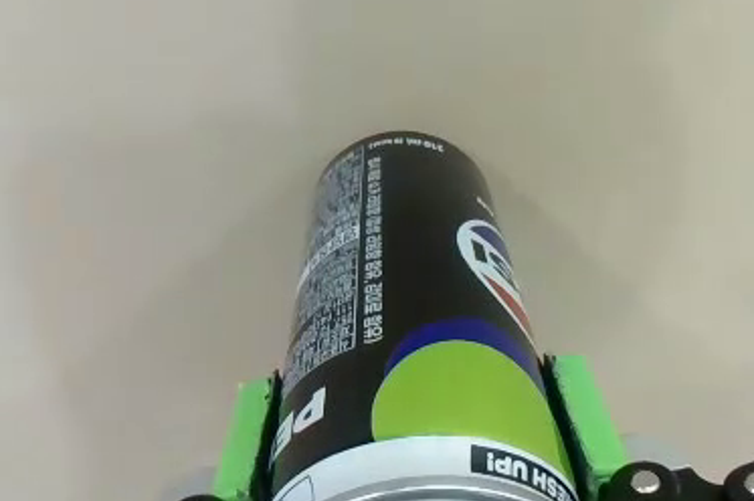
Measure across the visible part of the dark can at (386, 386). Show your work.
Actual span ≈ 4.7 cm
Endpoints: (282, 394), (540, 375)
Span in pixels = √((540 - 282)² + (394 - 375)²) = 259 px
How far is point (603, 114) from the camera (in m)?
0.23
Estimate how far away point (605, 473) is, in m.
0.11
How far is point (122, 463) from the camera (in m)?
0.29
